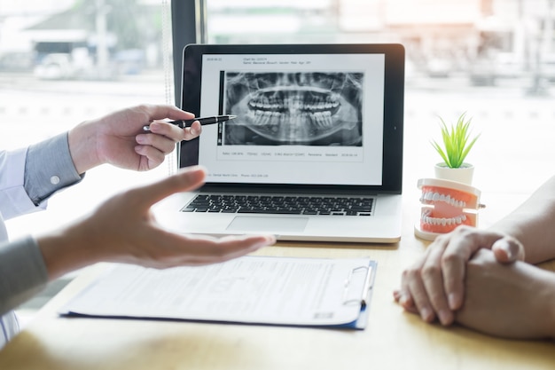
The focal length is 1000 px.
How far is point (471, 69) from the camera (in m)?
1.652
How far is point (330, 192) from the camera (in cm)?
138.5
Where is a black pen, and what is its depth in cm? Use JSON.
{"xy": [200, 120], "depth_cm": 132.2}
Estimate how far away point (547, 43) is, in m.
1.612
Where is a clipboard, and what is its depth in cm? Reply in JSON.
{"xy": [237, 293], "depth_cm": 104.9}
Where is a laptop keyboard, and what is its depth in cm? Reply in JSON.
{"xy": [281, 205], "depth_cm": 132.8}
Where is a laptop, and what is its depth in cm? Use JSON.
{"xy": [294, 143], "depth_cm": 140.7}
